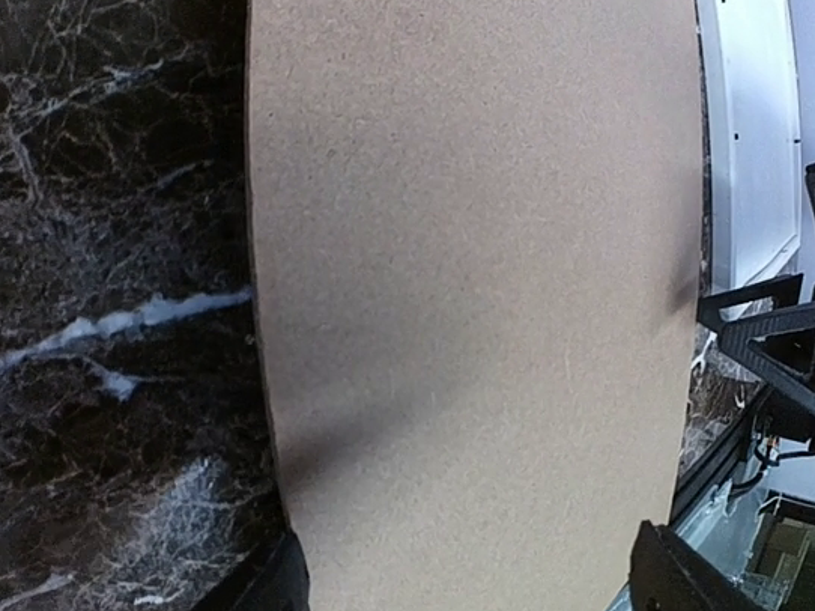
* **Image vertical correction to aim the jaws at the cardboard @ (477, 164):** Up
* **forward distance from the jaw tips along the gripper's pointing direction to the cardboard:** 3.3 inches
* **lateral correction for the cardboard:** Right: 0.1 inches
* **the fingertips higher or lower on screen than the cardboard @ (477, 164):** Lower
